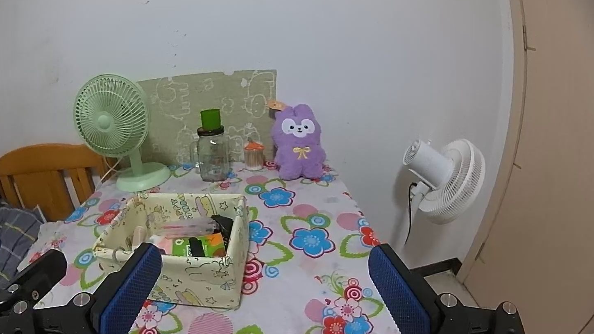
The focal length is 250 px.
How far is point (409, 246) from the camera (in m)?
1.02
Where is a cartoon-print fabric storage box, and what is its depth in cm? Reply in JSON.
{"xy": [210, 282], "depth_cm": 27.8}
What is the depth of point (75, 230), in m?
0.45
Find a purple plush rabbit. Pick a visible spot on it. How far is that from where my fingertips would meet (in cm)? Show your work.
Where the fingertips would meet: at (266, 243), depth ≈ 12.9 cm
Purple plush rabbit: at (297, 130), depth ≈ 66.8 cm
Forward = object depth - fingertip depth = 66.8 - 12.9 = 53.9 cm
Right of the fingertips ≈ 8.7 cm
Down from the fingertips ≈ -15.2 cm
Distance = √(forward² + right² + down²) = √(53.9² + 8.7² + (-15.2)²) = 56.7 cm
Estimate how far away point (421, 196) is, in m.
0.70
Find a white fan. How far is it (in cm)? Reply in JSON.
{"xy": [451, 175], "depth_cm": 60.9}
